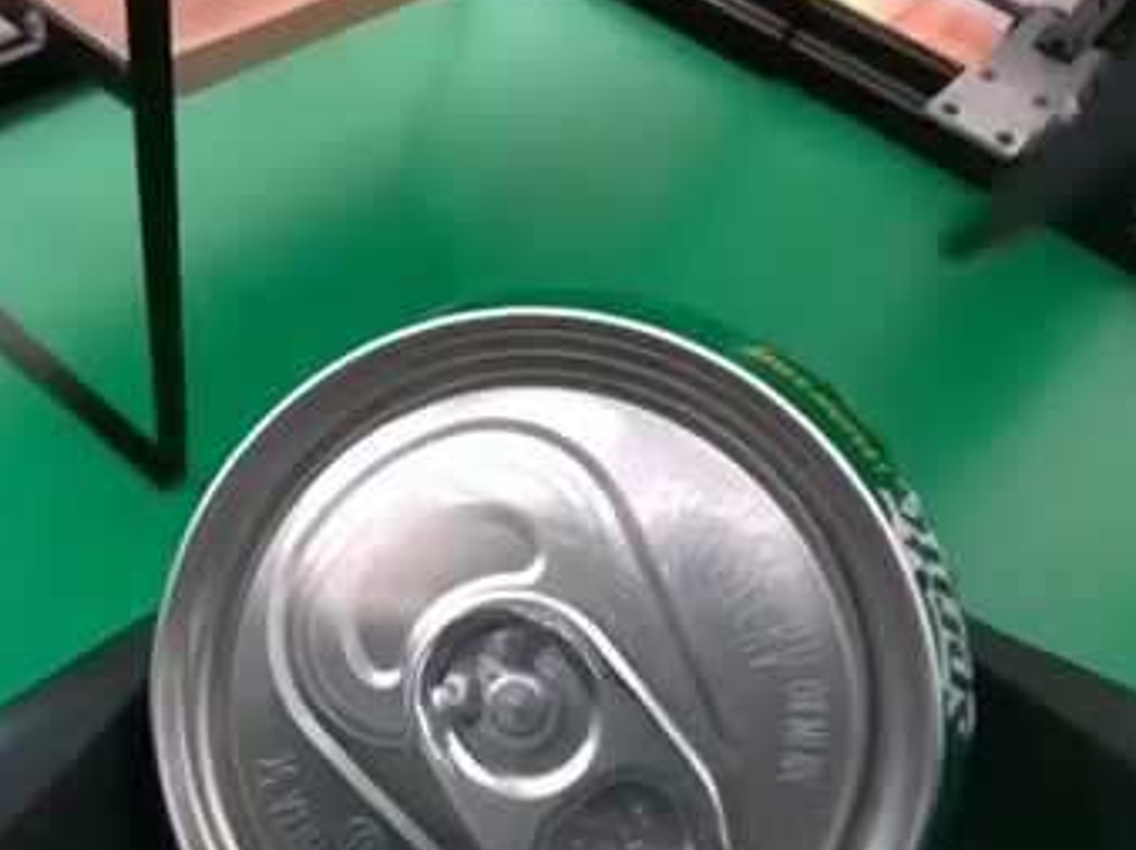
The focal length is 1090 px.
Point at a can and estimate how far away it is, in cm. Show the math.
Position in the image: (562, 690)
Edges: (152, 676), (969, 676)
Size in pixels = 969 - 152 = 817 px
Real size ~ 6.0 cm
Distance = focal length * real size / size in pixels = 1090 * 6.0 / 817 = 8.0 cm
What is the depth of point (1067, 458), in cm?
42.2
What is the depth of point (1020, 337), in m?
0.466
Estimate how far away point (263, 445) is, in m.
0.085
